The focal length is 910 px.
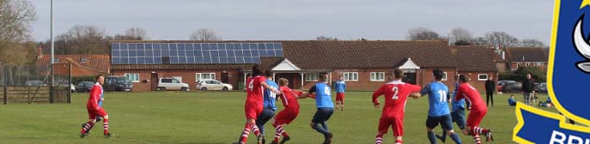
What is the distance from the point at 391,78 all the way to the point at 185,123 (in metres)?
12.5

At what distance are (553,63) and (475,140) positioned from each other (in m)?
10.7

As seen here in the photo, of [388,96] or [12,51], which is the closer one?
[388,96]

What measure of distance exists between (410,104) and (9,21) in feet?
143

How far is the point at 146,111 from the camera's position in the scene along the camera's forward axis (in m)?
35.9

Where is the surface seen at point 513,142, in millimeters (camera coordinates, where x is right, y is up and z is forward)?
(4422, -1436, 18524)

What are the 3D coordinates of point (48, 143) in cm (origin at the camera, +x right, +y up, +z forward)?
(-502, -146, 1847)

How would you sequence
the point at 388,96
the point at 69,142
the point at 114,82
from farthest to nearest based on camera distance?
1. the point at 114,82
2. the point at 69,142
3. the point at 388,96

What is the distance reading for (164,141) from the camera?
19.0m

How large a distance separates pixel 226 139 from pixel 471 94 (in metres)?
6.02

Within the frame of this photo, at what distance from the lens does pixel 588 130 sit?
23.0ft

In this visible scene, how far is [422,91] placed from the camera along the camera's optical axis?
582 inches

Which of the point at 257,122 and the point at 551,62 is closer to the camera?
the point at 551,62

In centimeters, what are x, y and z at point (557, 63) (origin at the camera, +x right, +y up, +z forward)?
(179, 6, 622)

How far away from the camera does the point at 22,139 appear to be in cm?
2001

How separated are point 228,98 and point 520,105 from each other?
154ft

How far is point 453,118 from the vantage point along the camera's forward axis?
17.5 metres

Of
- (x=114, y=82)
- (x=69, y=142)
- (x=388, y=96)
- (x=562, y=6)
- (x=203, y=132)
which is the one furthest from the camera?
(x=114, y=82)

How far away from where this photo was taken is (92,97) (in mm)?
19711

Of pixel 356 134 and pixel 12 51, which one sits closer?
pixel 356 134

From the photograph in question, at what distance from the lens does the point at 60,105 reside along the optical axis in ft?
139

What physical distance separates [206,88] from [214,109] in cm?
4032

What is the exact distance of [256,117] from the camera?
55.3 feet
